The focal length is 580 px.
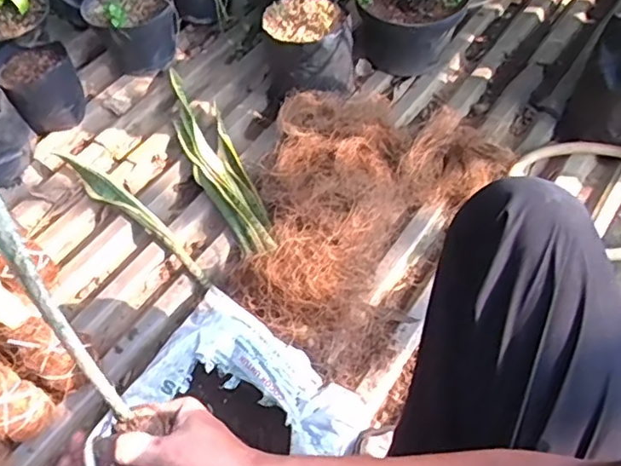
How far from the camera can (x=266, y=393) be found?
73.8 centimetres

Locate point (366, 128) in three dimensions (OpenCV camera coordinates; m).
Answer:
(0.093, -0.171, 0.958)

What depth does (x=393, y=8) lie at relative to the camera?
3.510ft

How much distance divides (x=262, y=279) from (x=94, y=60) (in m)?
0.64

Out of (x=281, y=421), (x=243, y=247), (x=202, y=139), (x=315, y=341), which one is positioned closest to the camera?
(x=281, y=421)

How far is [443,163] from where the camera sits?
929 mm

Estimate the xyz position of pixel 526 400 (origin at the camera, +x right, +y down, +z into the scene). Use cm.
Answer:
(17.3, 13.5, 45.6)

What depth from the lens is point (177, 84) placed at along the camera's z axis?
1.11m

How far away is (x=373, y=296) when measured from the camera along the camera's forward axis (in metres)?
0.89

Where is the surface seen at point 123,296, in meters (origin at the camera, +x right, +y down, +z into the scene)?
(-0.290, 0.100, 0.894)

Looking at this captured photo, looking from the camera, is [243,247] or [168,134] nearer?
[243,247]

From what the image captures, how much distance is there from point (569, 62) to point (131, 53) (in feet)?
2.80

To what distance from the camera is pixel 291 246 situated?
831 millimetres

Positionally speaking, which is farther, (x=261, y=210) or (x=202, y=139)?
(x=202, y=139)

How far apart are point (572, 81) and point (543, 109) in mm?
68

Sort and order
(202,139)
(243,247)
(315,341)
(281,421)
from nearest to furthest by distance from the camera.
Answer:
1. (281,421)
2. (315,341)
3. (243,247)
4. (202,139)

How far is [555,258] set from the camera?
450mm

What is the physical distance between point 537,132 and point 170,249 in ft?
2.26

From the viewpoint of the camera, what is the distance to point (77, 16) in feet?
3.80

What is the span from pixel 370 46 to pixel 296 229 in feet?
1.57

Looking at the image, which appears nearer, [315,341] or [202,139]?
[315,341]

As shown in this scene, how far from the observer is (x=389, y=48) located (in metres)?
1.12

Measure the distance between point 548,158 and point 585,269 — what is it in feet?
2.01
